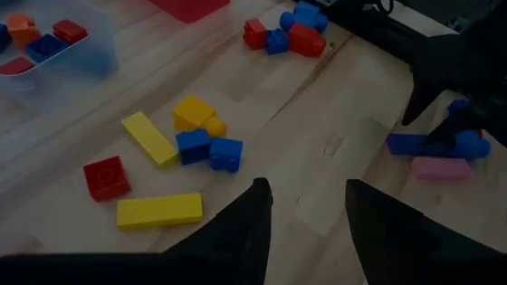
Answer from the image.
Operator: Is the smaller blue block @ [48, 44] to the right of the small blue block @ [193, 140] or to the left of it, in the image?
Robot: Left.
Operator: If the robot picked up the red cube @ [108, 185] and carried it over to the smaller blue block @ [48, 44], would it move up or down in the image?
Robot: Up.
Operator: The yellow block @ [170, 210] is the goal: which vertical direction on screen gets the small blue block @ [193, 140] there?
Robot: Down.
